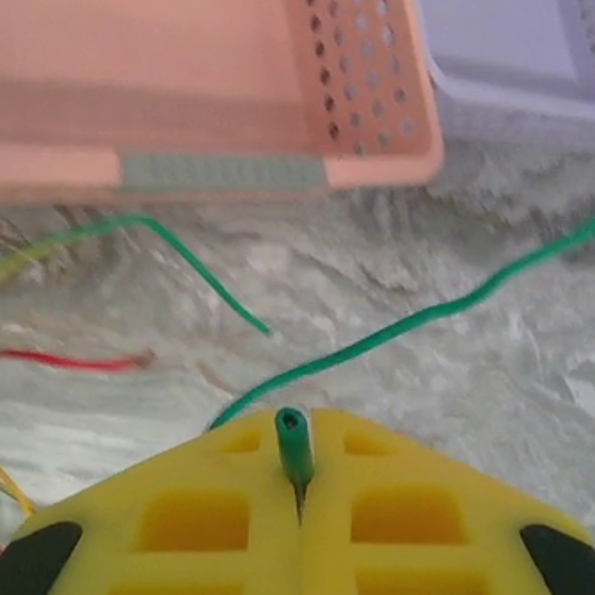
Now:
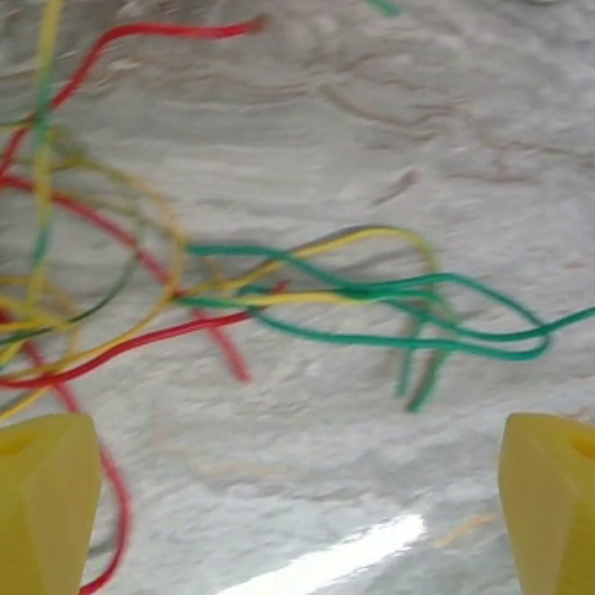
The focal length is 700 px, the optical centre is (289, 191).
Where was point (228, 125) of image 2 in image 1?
[103, 394]
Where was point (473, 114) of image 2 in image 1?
[331, 393]
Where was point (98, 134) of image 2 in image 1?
out of view
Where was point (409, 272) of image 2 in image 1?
hidden
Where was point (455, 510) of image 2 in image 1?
out of view
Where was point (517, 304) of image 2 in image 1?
hidden
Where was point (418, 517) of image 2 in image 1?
out of view
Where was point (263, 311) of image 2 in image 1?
hidden
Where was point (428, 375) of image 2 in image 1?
out of view
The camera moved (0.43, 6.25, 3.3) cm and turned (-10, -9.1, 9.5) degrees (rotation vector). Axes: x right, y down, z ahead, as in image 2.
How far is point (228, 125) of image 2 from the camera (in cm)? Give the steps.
In image 1: (103, 394)
Lens distortion: small
With the camera's turn undone = (103, 394) rotated by (10, 9.1, -9.5) degrees = (246, 281)
Disparity in y = 281 - 125 = 156 px
Pixels from centre = 281 - 191 = 90 px
Depth = (focal length * move down - pixels from centre * move ahead) / disparity = (700 * 6.25 - 90 * 3.3) / 156 = (4375 - 297) / 156 = 4078 / 156 = 26.1 cm
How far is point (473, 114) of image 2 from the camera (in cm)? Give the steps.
In image 1: (331, 393)
Lens distortion: small
With the camera's turn undone = (331, 393) rotated by (10, 9.1, -9.5) degrees = (464, 251)
Disparity in y = 251 - 114 = 137 px
Pixels from centre = 251 - 191 = 60 px
Depth = (focal length * move down - pixels from centre * move ahead) / disparity = (700 * 6.25 - 60 * 3.3) / 137 = (4375 - 198) / 137 = 4177 / 137 = 30.5 cm
